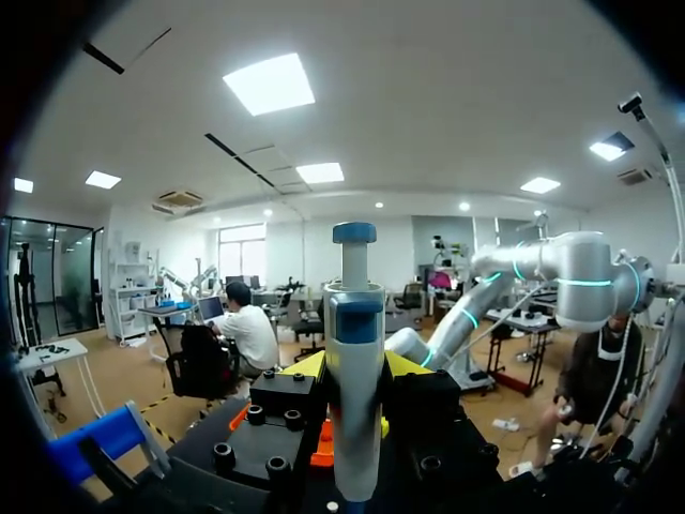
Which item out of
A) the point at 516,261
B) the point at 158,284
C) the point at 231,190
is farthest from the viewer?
the point at 231,190

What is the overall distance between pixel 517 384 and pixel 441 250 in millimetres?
1669

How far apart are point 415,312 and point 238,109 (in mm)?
4733

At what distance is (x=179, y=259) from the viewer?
4.345 meters

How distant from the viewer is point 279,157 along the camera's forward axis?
8.159ft

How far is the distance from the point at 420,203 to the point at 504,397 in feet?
12.439

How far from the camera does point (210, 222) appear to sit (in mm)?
4680

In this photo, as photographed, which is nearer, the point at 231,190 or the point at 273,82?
the point at 273,82

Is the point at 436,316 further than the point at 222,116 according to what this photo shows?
Yes

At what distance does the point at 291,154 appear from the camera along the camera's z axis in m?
2.447

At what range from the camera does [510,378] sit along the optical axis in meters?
1.749

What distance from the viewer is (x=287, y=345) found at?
11.597 feet

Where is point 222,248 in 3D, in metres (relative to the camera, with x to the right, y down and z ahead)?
(-3.624, -0.526, 5.524)

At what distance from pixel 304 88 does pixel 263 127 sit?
74.9 cm

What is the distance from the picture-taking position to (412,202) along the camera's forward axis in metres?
4.350

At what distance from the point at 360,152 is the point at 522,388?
10.502 ft

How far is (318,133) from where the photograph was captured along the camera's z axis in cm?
205.4

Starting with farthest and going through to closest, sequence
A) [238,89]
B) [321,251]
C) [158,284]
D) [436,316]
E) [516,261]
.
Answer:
[321,251] → [436,316] → [158,284] → [238,89] → [516,261]

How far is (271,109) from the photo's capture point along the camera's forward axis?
147.5 centimetres

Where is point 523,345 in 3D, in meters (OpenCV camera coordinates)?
(2.783, 1.263, 2.785)

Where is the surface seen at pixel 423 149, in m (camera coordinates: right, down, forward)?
(0.849, -1.441, 2.403)

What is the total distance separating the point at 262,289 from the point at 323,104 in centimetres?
450.2

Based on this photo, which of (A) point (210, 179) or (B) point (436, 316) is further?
(B) point (436, 316)
